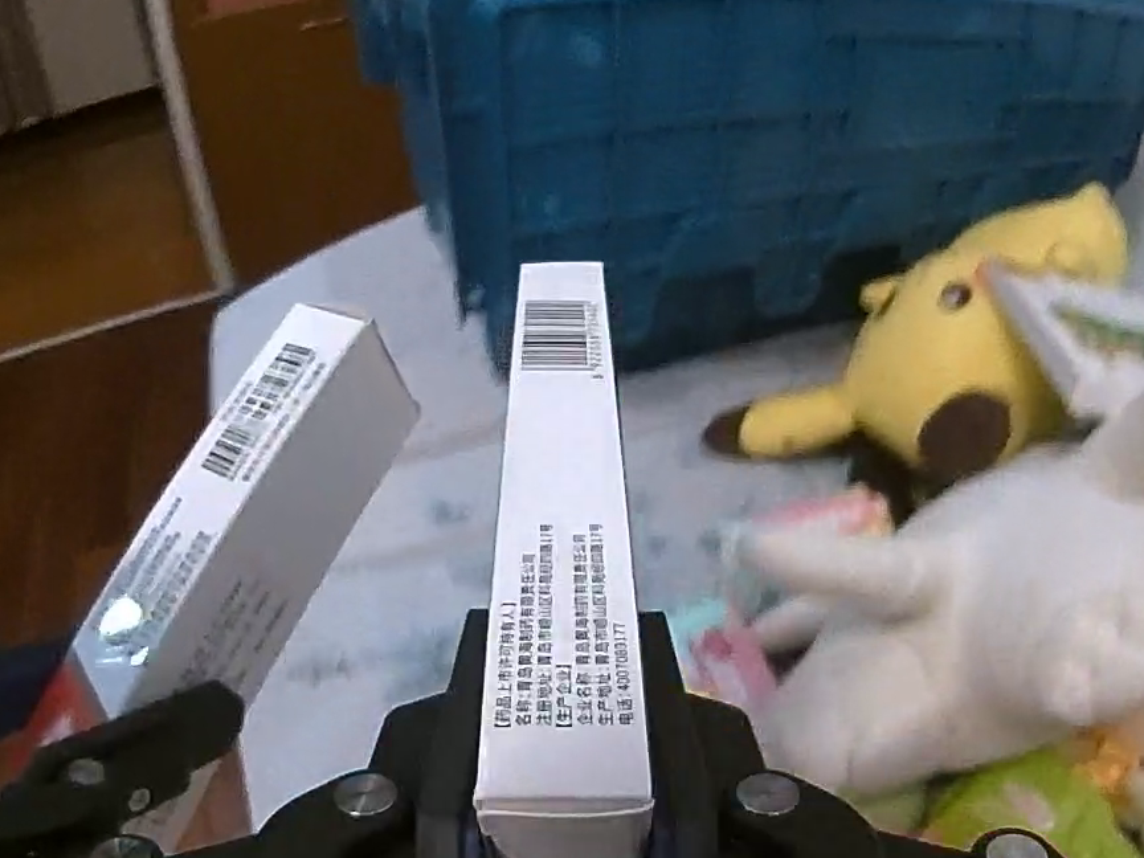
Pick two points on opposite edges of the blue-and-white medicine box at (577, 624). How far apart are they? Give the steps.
Real size ≈ 1.8 cm
Opposite edges: (487, 624), (640, 624)
Size in the image = 640 - 487 = 153 px
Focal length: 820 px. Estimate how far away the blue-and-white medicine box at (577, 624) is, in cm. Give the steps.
Depth = focal length * real size / size in the image = 820 * 1.8 / 153 = 9.6 cm
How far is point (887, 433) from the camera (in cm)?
44.5
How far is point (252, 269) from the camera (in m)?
1.967
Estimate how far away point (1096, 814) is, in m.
0.244
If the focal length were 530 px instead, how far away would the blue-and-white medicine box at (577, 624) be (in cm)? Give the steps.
Depth = focal length * real size / size in the image = 530 * 1.8 / 153 = 6.2 cm
